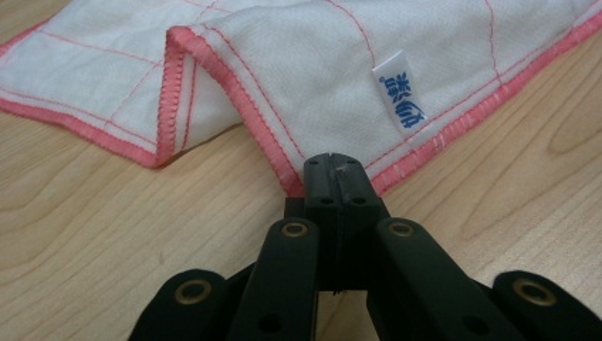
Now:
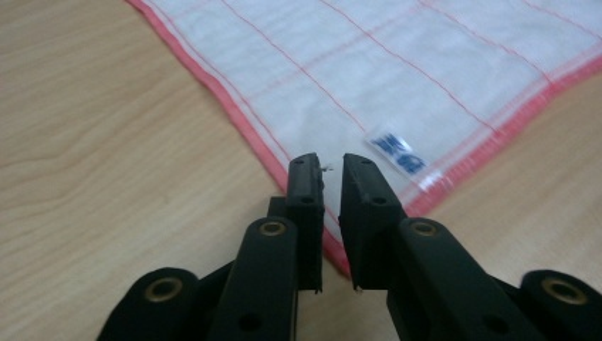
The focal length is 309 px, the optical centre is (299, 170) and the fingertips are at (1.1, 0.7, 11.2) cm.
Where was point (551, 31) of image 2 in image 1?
out of view
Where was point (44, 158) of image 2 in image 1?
[8, 209]
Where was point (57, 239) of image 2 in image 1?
[27, 320]
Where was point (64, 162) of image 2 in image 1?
[32, 213]
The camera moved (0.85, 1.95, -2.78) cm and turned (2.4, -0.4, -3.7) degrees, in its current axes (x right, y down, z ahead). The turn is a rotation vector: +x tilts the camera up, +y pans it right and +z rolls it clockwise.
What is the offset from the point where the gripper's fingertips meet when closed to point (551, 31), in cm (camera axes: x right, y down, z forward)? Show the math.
Match in image 1: out of view, so can't triangulate
Estimated depth: about 17.1 cm
Right of the camera: about 14.1 cm
Down from the camera: about -7.7 cm
From the fingertips = (right, down, depth) - fingertips = (14.1, -7.7, 17.1) - (1.1, 0.7, 11.2) = (13.0, -8.4, 5.9) cm
Between the fingers? no
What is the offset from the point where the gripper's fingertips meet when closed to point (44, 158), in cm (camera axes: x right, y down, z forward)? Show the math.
Match in image 1: (8, 209)
Lens distortion: small
Without the rotation = (8, 209) rotated by (-2.4, 0.4, 3.7) degrees = (8, 203)
Disparity in y = 203 - 158 = 45 px
Pixels from centre = 203 - 170 = 33 px
Depth = (focal length * move down - pixels from centre * move ahead) / disparity = (309 * 1.95 - 33 * (-2.78)) / 45 = (602.55 - (-91.74)) / 45 = 694.29 / 45 = 15.4 cm
Right of the camera: about -12.9 cm
Down from the camera: about -0.6 cm
From the fingertips = (right, down, depth) - fingertips = (-12.9, -0.6, 15.4) - (1.1, 0.7, 11.2) = (-14.0, -1.3, 4.2) cm
Between the fingers? no
